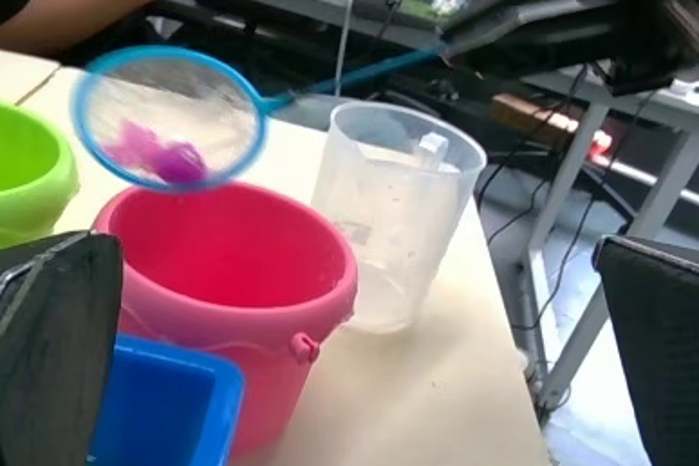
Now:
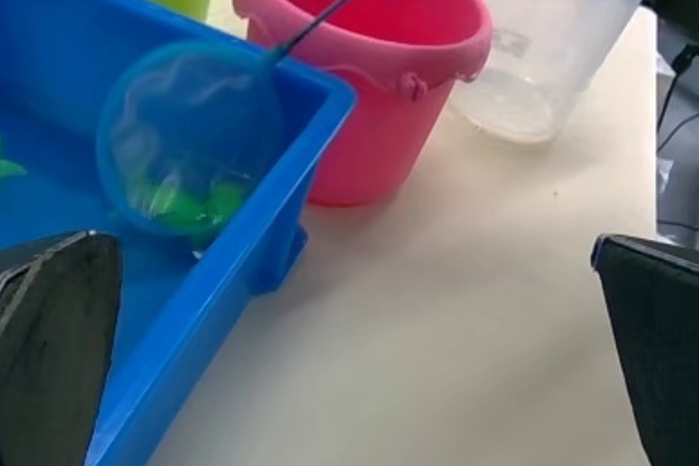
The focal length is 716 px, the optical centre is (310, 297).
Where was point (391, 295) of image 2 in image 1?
out of view
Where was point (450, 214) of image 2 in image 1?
[341, 433]
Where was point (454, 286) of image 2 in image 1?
out of view
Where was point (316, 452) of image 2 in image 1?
out of view
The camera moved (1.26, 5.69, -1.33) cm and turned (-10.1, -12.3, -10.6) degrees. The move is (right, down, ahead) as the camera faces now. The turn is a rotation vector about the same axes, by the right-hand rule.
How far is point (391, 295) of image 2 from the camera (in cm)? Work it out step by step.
Same point in image 1: out of view, so can't triangulate
Estimated depth ~ 30.7 cm
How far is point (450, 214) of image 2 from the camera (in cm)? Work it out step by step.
Same point in image 1: (341, 433)
Lens distortion: small
With the camera's turn undone = (341, 433) rotated by (10.1, 12.3, 10.6) degrees = (482, 325)
Shift in y = 325 - 214 = 111 px
Pixels from centre = 325 - 297 = 28 px
Depth = (focal length * move down - pixels from centre * move ahead) / shift = (716 * 5.69 - 28 * (-1.33)) / 111 = (4074.04 - (-37.24)) / 111 = 4111.28 / 111 = 37.0 cm
